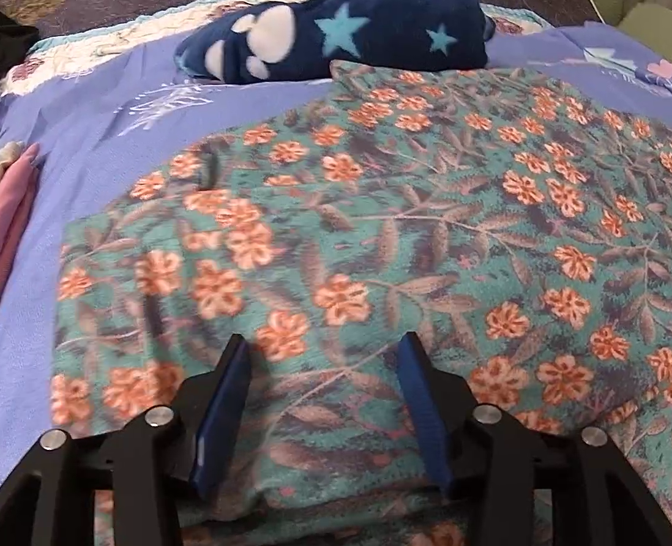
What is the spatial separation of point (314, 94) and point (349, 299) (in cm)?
16.8

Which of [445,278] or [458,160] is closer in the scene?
[445,278]

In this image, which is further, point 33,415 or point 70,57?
point 70,57

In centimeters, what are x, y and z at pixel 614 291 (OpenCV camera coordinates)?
(11.6, 0.9, 12.5)

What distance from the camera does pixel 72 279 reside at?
0.130 metres

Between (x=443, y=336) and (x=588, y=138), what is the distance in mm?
187

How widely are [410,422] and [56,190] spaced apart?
0.956ft

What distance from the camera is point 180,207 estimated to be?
0.155 meters

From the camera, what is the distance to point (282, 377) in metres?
0.110

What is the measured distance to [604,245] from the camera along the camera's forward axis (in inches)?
5.53

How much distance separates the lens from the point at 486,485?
6.0cm

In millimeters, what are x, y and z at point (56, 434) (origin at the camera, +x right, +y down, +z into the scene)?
(-64, 39, 63)

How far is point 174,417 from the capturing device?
0.075 metres

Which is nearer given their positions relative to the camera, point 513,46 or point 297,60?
point 297,60

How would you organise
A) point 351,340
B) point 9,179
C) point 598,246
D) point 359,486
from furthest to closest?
point 9,179 → point 598,246 → point 351,340 → point 359,486

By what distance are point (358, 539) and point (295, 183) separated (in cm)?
14.0

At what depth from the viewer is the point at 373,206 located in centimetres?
15.5

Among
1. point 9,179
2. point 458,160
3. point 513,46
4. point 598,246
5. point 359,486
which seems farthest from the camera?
point 513,46

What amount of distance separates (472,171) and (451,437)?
134mm

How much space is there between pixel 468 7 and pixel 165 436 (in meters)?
0.355

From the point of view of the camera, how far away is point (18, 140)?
0.384 m

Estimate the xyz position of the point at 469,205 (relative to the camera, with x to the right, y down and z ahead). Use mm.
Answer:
(58, -28, 154)

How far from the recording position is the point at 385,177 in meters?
0.167
